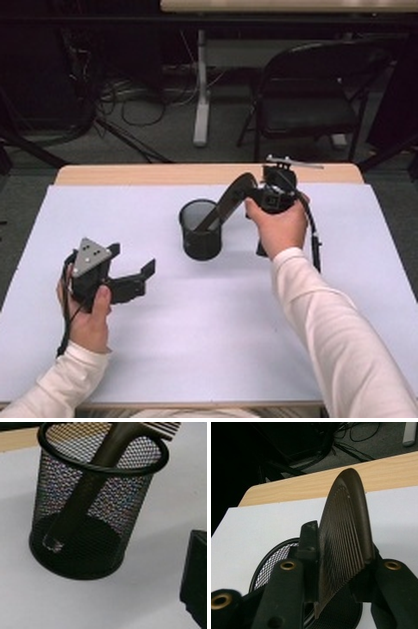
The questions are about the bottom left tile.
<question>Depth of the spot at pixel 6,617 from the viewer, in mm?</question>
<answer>215 mm.</answer>
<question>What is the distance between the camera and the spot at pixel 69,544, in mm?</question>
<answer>244 mm.</answer>
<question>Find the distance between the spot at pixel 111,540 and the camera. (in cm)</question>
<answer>24.6 cm.</answer>
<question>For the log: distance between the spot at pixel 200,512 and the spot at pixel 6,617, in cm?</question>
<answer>24.6 cm.</answer>
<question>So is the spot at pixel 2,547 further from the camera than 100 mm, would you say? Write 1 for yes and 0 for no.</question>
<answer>1</answer>
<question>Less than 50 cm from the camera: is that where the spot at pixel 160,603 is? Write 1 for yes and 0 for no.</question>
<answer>1</answer>
